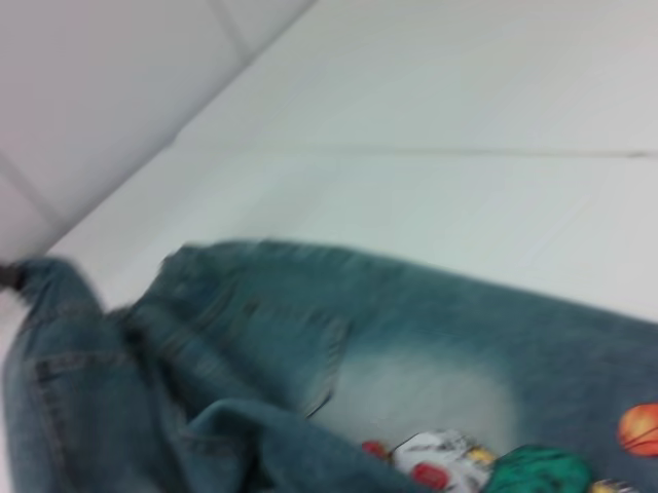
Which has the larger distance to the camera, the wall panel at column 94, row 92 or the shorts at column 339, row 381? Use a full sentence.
In this photo, of the wall panel at column 94, row 92 and the shorts at column 339, row 381, the more distant one is the wall panel.

